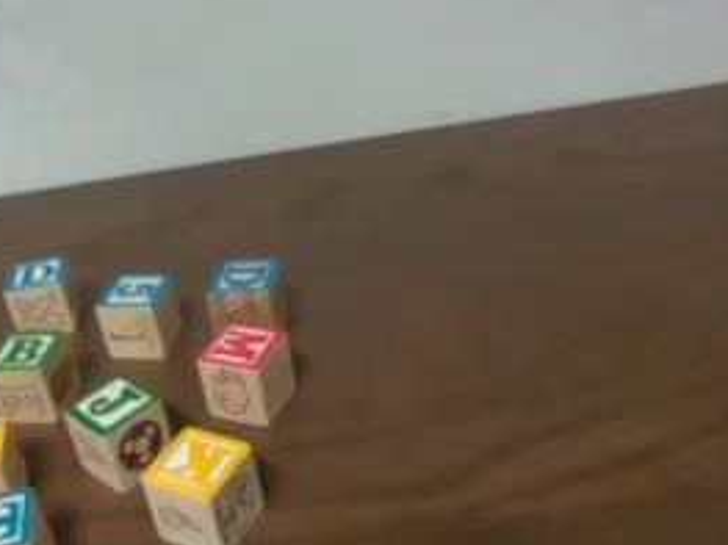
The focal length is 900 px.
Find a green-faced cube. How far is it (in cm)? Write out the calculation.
Position in the image: (117, 421)
Edge pixels: (85, 469), (143, 388)
Size in the image = sqrt((143 - 85)^2 + (469 - 388)^2) = 100 px
Real size: about 4.1 cm
Depth = focal length * real size / size in the image = 900 * 4.1 / 100 = 36.9 cm
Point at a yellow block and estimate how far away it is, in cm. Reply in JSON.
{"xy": [192, 468], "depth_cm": 31.6}
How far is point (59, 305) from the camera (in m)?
0.45
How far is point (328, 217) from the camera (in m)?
0.53
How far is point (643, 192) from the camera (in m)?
0.49
